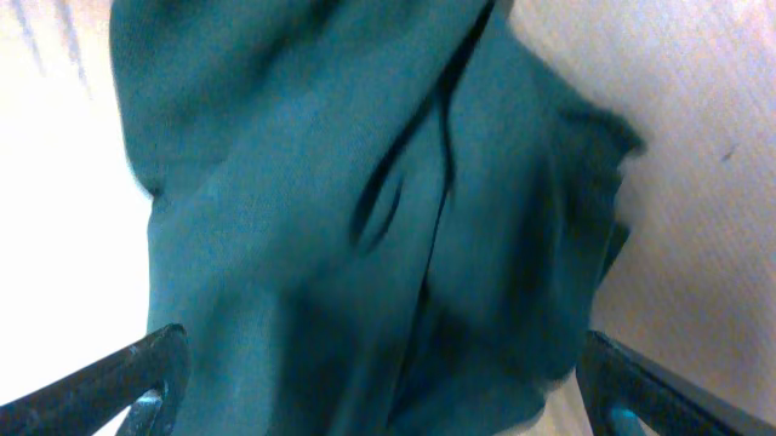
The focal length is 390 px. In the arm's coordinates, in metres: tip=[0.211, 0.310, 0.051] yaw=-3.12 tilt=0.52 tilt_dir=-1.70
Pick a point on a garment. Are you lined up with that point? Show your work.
Garment: pixel (394, 276)
Going straight down, the gripper lands at: (374, 326)
Gap right in the picture ≈ 0.007 m
Gap up in the picture ≈ 0.017 m
Picture right, in the arm's axes = (cos(yaw), sin(yaw)) = (cos(-3.12), sin(-3.12)) = (-1.000, -0.022)
Picture up, in the arm's axes = (-sin(yaw), cos(yaw)) = (0.022, -1.000)
Move = gap right * picture right + gap up * picture up = 0.007 * (-1.000, -0.022) + 0.017 * (0.022, -1.000) = (-0.007, -0.017) m
New position = tip + move = (0.211, 0.310) + (-0.007, -0.017) = (0.204, 0.293) m
Distance to move = sqrt((-0.007)^2 + (-0.017)^2) = 0.018 m
Lined up (within 0.02 m)? 0.018 < 0.02, so yes
